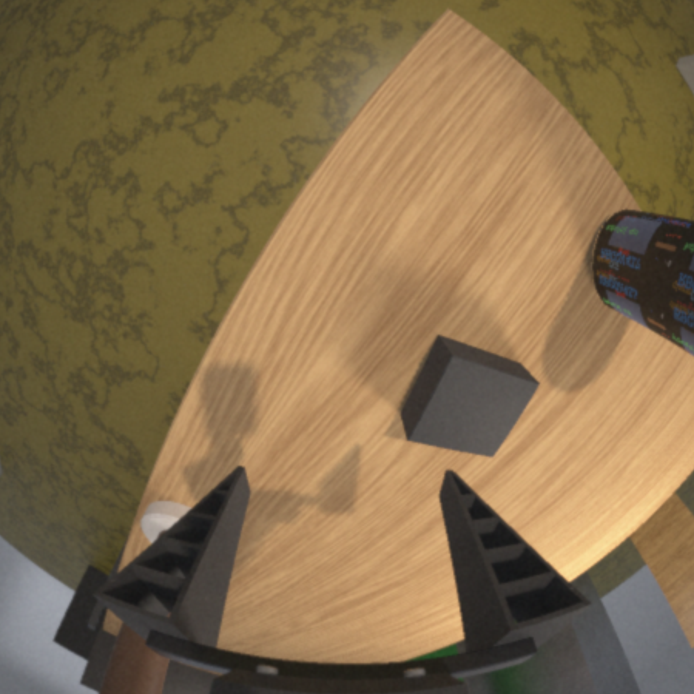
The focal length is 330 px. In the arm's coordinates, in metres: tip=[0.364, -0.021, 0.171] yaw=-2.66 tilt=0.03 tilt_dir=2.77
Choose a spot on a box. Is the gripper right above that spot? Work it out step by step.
Box: pixel (466, 398)
Where the gripper would land: (343, 376)
Offset right in the picture ≈ 0.071 m
Offset up in the picture ≈ 0.001 m
Picture right, in the arm's axes = (cos(yaw), sin(yaw)) = (cos(-2.66), sin(-2.66)) = (-0.886, -0.463)
Picture up, in the arm's axes = (-sin(yaw), cos(yaw)) = (0.463, -0.886)
Move = offset right × picture right + offset up × picture up = 0.071 × (-0.886, -0.463) + 0.001 × (0.463, -0.886) = (-0.062, -0.034) m
Target = tip + move = (0.364, -0.021) + (-0.062, -0.034) = (0.302, -0.055) m
Length of the move = √((-0.062)² + (-0.034)²) = 0.071 m
Lined up (within 0.02 m)? 0.071 ≥ 0.02, so no
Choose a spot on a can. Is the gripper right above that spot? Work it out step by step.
Can: pixel (682, 282)
Where the gripper would land: (343, 376)
Offset right in the picture ≈ 0.164 m
Offset up in the picture ≈ 0.091 m
Picture right, in the arm's axes = (cos(yaw), sin(yaw)) = (cos(-2.66), sin(-2.66)) = (-0.886, -0.463)
Picture up, in the arm's axes = (-sin(yaw), cos(yaw)) = (0.463, -0.886)
Move = offset right × picture right + offset up × picture up = 0.164 × (-0.886, -0.463) + 0.091 × (0.463, -0.886) = (-0.103, -0.157) m
Target = tip + move = (0.364, -0.021) + (-0.103, -0.157) = (0.261, -0.178) m
Length of the move = √((-0.103)² + (-0.157)²) = 0.188 m
Lined up (within 0.02 m)? 0.188 ≥ 0.02, so no
